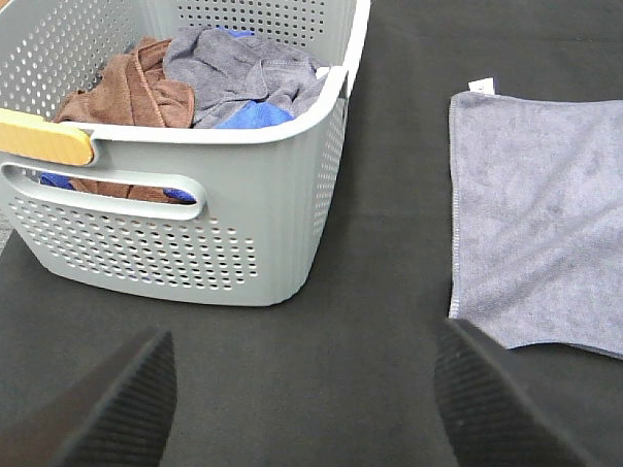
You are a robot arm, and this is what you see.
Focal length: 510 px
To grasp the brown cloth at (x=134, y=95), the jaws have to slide left.
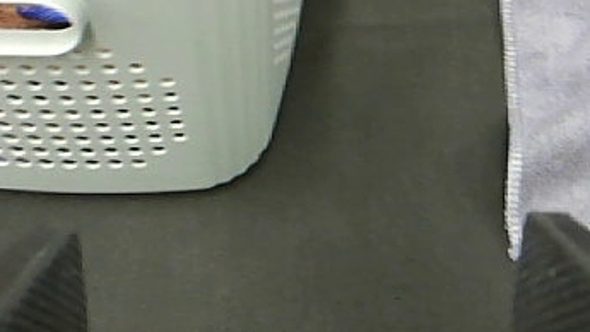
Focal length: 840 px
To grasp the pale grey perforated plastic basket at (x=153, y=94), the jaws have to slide left.
